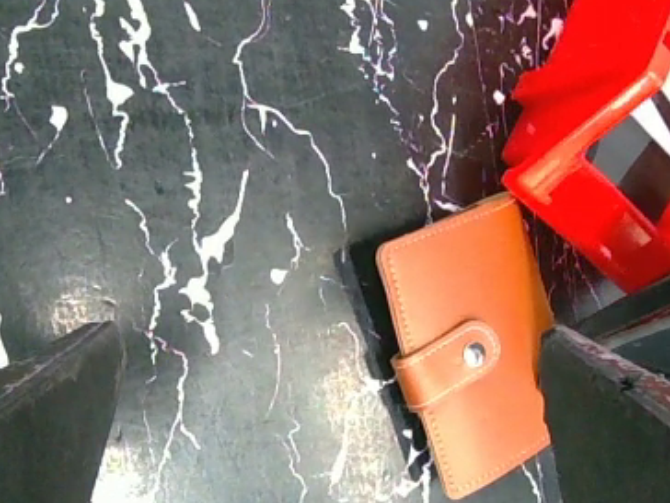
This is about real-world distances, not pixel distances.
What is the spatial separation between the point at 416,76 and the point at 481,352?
4.55 inches

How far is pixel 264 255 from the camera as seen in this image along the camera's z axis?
0.257m

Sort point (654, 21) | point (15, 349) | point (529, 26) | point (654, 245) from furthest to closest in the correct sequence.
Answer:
point (529, 26) → point (654, 245) → point (654, 21) → point (15, 349)

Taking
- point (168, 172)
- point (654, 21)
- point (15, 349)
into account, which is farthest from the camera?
point (654, 21)

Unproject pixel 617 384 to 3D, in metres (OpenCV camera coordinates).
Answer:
(0.044, 0.020, 0.110)

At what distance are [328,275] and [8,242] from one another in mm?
111

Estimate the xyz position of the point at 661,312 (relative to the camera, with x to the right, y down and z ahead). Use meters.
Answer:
(0.119, 0.022, 0.261)

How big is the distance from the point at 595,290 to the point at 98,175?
0.774ft

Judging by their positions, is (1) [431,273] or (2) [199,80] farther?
(1) [431,273]

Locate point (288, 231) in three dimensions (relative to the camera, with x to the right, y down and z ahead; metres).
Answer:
(-0.017, -0.007, 0.262)

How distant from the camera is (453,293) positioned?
0.905 ft

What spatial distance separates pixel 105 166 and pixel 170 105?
0.031 m

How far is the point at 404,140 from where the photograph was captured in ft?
0.957

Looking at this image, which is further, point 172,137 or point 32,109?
point 172,137

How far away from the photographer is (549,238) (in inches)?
12.88

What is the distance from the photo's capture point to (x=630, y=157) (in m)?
0.344

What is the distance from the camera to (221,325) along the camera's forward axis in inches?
9.71

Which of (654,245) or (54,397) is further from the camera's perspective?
(654,245)

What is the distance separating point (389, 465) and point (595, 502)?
0.169 meters

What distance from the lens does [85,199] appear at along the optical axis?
226mm

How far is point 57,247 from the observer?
221mm

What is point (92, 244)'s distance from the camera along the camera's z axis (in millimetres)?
226

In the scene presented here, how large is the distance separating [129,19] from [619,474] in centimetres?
20.4
